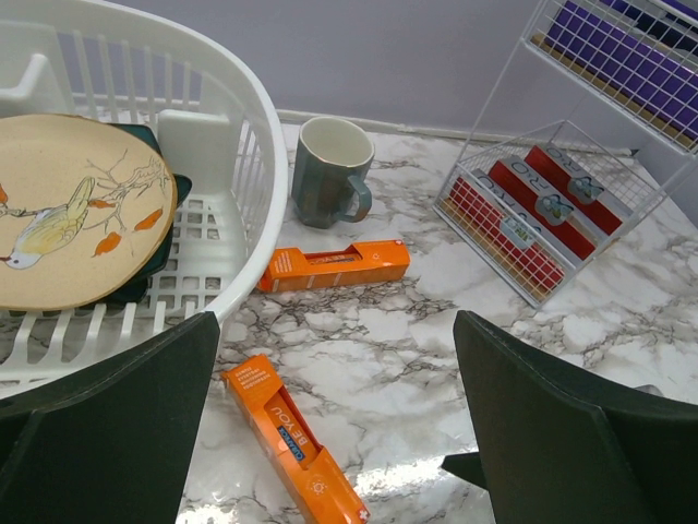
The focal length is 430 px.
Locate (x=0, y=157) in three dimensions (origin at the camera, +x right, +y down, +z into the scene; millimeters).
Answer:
(-308, -96, 371)

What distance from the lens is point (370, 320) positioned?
1.527 ft

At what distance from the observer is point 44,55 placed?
42.8 cm

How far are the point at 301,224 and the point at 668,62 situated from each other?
1.263 feet

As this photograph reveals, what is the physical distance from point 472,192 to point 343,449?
0.361 metres

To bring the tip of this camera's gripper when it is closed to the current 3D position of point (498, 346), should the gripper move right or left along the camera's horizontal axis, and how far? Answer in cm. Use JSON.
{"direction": "right", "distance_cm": 4.3}

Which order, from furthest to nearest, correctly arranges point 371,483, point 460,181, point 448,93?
point 448,93 → point 460,181 → point 371,483

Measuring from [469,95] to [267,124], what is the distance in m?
0.471

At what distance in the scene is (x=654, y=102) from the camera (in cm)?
36.5

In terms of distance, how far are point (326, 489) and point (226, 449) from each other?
0.092m

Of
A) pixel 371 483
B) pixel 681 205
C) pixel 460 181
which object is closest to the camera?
pixel 371 483

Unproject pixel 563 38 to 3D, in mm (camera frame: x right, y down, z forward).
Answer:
(200, -216, 400)

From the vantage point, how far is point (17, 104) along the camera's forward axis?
391 mm

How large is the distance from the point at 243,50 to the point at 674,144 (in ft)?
1.694

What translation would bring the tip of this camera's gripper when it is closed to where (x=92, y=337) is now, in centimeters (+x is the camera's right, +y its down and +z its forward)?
(-19.6, 3.6, 18.1)

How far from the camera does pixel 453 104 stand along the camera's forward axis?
72.4 cm

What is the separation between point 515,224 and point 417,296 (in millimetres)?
165

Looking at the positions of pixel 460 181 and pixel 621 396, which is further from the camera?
pixel 460 181

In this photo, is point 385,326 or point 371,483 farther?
point 385,326

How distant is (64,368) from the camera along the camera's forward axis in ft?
1.139

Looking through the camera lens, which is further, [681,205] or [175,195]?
[681,205]

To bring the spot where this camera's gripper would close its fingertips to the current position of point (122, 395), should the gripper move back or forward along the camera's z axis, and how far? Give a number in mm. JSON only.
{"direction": "back", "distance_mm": 61}

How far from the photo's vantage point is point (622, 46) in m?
0.368

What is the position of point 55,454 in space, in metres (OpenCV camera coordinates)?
(-0.048, 0.030, 0.068)

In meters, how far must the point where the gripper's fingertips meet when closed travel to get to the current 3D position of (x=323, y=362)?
0.283

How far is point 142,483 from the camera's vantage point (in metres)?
0.096

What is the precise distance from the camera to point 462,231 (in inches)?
23.02
